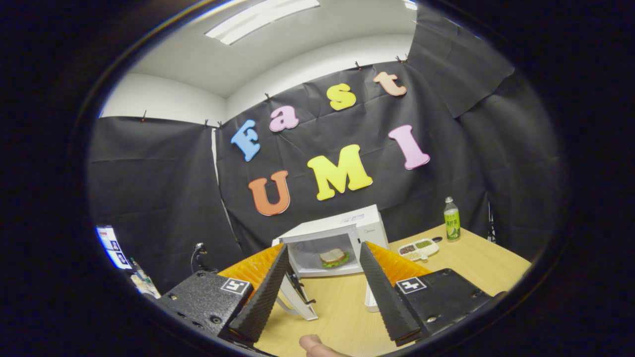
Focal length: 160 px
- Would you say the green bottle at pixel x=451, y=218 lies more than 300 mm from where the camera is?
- Yes
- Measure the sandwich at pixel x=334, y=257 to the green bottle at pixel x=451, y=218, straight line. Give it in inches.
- 20.3 in
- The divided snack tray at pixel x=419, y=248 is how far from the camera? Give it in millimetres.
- 537 mm
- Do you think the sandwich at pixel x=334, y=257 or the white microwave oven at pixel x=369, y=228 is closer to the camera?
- The white microwave oven
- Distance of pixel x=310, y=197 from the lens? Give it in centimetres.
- 101.0 cm
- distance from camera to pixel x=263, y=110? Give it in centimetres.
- 111.7 cm
